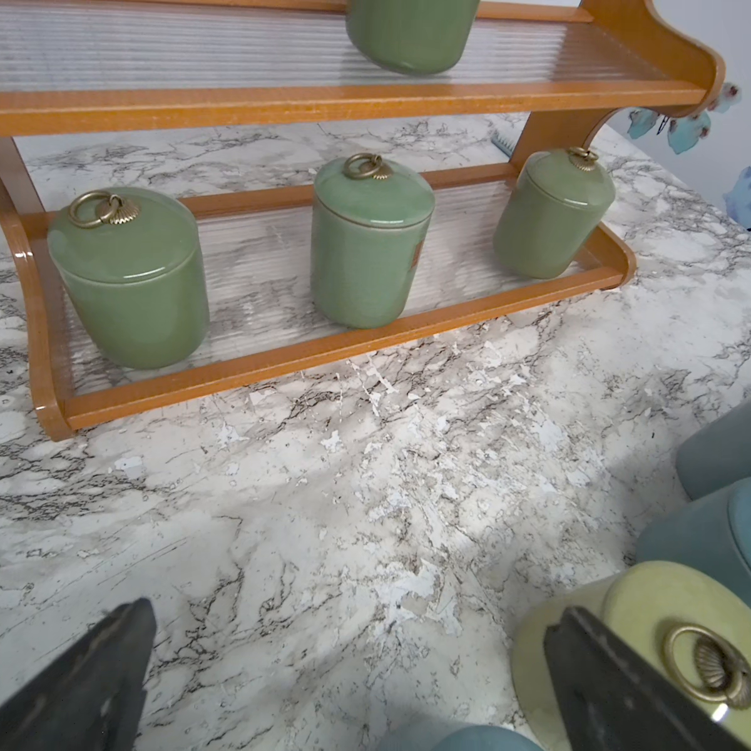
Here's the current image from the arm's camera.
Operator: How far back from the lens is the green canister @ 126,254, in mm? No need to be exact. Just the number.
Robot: 217
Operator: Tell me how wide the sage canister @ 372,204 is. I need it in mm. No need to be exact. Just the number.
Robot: 74
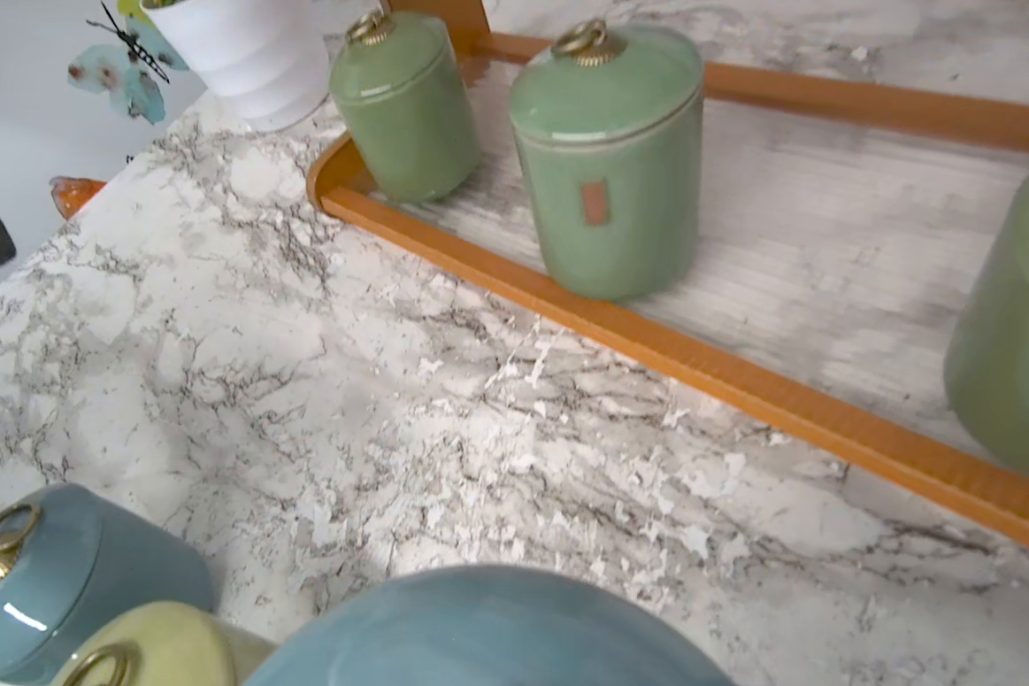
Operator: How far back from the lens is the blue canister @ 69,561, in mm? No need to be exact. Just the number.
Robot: 234
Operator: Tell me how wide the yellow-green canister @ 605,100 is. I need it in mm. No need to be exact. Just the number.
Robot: 74
